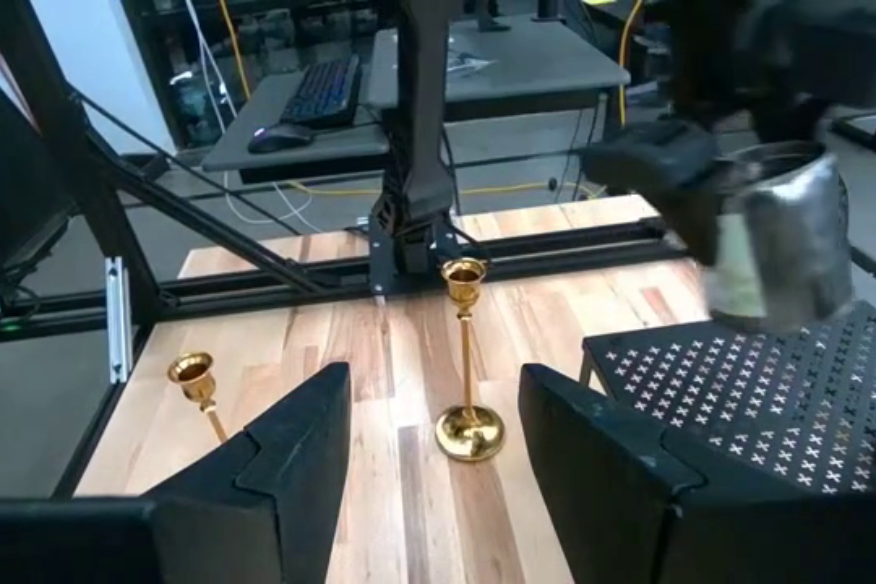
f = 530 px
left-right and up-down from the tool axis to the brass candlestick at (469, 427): Right by 2.4 inches, down by 9.5 inches
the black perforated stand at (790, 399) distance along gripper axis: 7.6 inches
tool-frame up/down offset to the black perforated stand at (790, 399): Down by 4.9 inches
